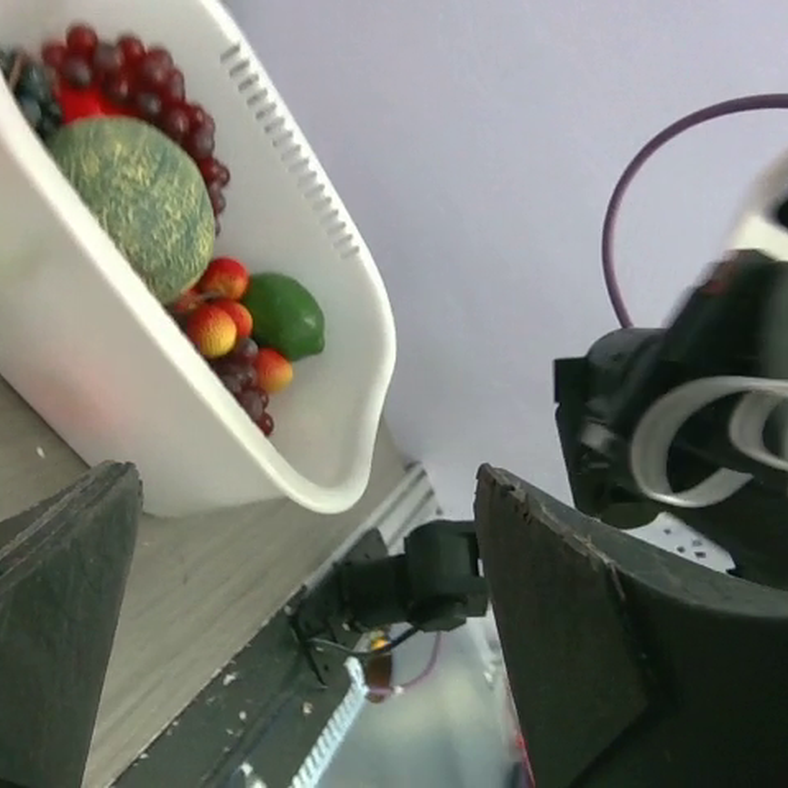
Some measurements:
From the camera's perspective, should a hand pushing the melon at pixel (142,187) sideways toward the gripper start on its left or right side?
(A) right (B) left

B

From the wrist camera's view, if the gripper slides left, is it moving toward or away from the melon?
(A) away from (B) toward

B

